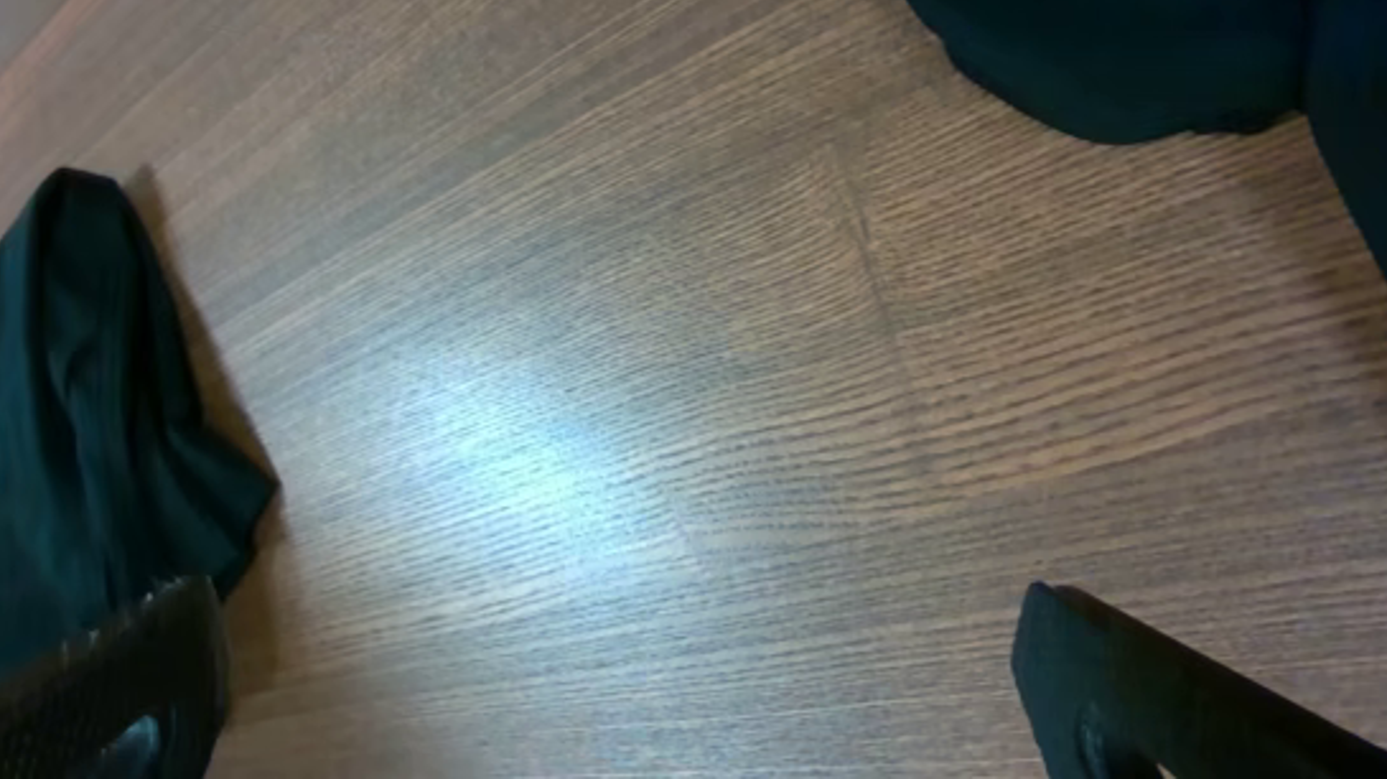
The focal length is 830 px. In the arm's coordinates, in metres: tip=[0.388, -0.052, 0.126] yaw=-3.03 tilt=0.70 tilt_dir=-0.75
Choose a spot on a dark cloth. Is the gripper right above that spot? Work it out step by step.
Dark cloth: pixel (62, 487)
Going straight down, the gripper lands at: (895, 491)
Error right in the image ≈ -0.346 m
Error up in the image ≈ -0.019 m
Image right, in the arm's axes = (cos(yaw), sin(yaw)) = (cos(-3.03), sin(-3.03)) = (-0.994, -0.111)
Image up, in the arm's axes = (-sin(yaw), cos(yaw)) = (0.111, -0.994)
Move = error right · image right + error up · image up = -0.346 · (-0.994, -0.111) + (-0.019) · (0.111, -0.994) = (0.342, 0.057) m
New position = tip + move = (0.388, -0.052) + (0.342, 0.057) = (0.730, 0.005) m
Length of the move = √(0.342² + 0.057²) = 0.347 m
Lined up (within 0.02 m)? 0.347 ≥ 0.02, so no
